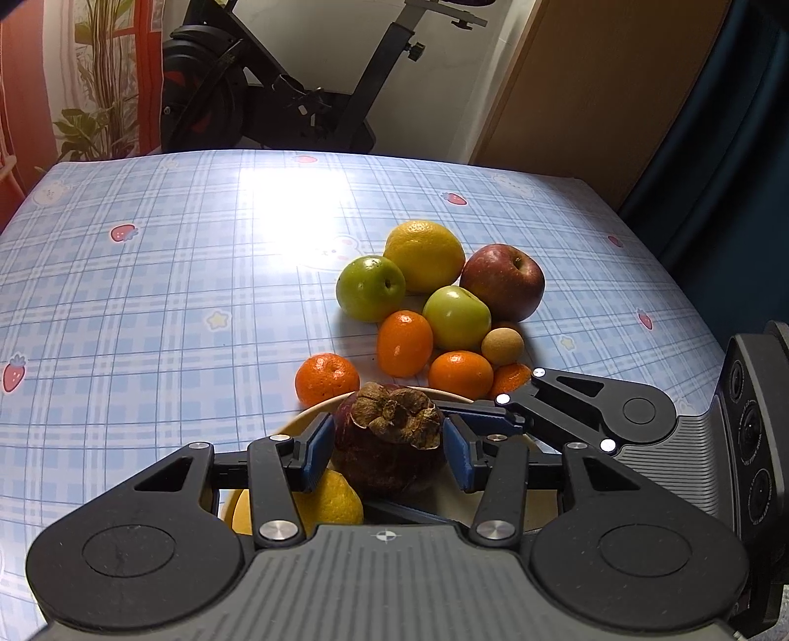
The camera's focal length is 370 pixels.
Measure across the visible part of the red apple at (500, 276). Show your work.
Physical span ~ 6.2 cm
Edge pixels: (475, 252), (535, 309)
Span in pixels = sqrt((535 - 475)**2 + (309 - 252)**2) = 83 px
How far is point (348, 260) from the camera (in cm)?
30.0
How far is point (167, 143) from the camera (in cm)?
91.6
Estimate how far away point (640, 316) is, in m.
0.36
